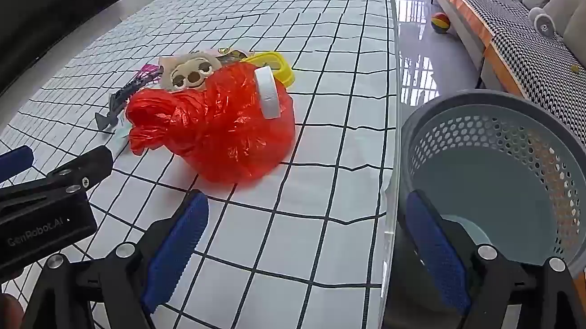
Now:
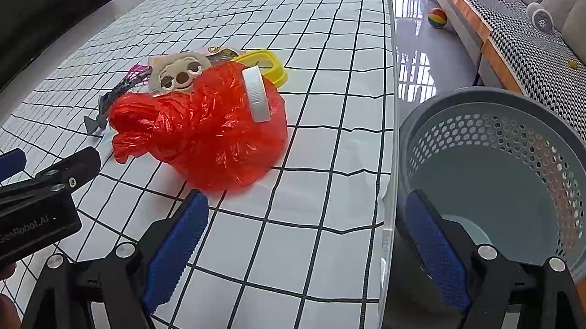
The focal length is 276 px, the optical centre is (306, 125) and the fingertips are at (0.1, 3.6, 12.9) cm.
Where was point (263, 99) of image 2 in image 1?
[275, 96]
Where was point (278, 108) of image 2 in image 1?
[287, 106]
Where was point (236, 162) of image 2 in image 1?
[247, 156]
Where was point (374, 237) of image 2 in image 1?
[377, 226]
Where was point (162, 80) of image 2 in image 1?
[174, 79]
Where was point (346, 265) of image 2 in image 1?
[351, 253]
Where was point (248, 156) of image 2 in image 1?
[258, 150]
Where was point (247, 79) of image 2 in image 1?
[259, 77]
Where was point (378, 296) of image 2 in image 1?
[381, 281]
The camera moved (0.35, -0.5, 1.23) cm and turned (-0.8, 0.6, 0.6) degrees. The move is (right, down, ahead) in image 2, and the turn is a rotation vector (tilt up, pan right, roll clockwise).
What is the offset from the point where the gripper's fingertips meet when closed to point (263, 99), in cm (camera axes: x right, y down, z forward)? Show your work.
Match in image 1: (275, 96)
Lens distortion: small
Corrected for the turn = (275, 96) rotated by (0.8, -0.6, -0.6) degrees = (272, 92)
Disparity in x = 272 - 263 = 9 px, too small to triangulate
Depth by eye: about 17.5 cm
Right of the camera = (x - centre x) * depth / focal length = (263 - 306) * 17.5 / 276 = -2.7 cm
Down from the camera = (y - centre y) * depth / focal length = (99 - 125) * 17.5 / 276 = -1.6 cm
From the fingertips = (right, down, depth) - fingertips = (-2.7, -1.6, 17.5) - (0.1, 3.6, 12.9) = (-2.8, -5.2, 4.6) cm
Between the fingers? no
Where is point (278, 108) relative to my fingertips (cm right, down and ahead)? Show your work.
Match in image 1: (287, 106)
Lens distortion: small
Corrected for the turn = (287, 106) rotated by (0.8, -0.6, -0.6) degrees = (284, 102)
Disparity in x = 284 - 278 = 6 px, too small to triangulate
Depth by eye: about 21.2 cm
Right of the camera = (x - centre x) * depth / focal length = (278 - 306) * 21.2 / 276 = -2.2 cm
Down from the camera = (y - centre y) * depth / focal length = (108 - 125) * 21.2 / 276 = -1.3 cm
From the fingertips = (right, down, depth) - fingertips = (-2.2, -1.3, 21.2) - (0.1, 3.6, 12.9) = (-2.3, -4.9, 8.3) cm
Between the fingers? no
